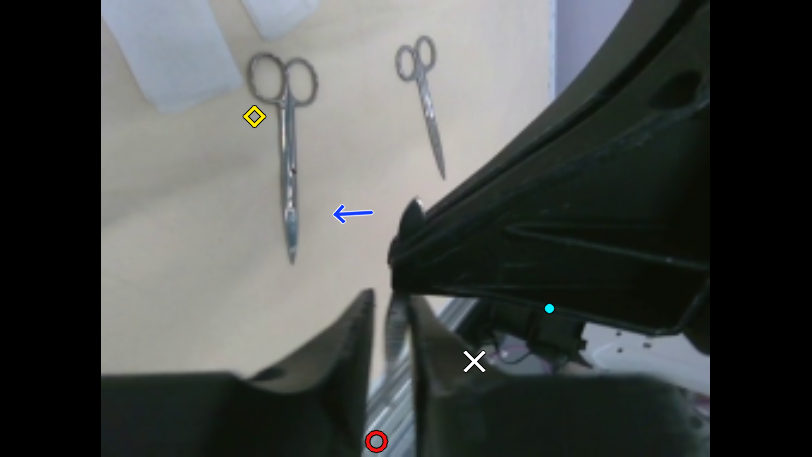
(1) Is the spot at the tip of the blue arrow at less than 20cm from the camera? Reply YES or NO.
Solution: NO
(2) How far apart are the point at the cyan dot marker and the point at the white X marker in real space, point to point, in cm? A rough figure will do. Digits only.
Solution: 4
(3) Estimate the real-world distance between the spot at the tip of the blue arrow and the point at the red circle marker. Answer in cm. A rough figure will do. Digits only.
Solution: 27
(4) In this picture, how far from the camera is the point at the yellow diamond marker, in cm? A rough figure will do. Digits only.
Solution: 22
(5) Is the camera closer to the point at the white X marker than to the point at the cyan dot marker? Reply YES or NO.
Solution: YES
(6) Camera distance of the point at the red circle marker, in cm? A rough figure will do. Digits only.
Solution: 40
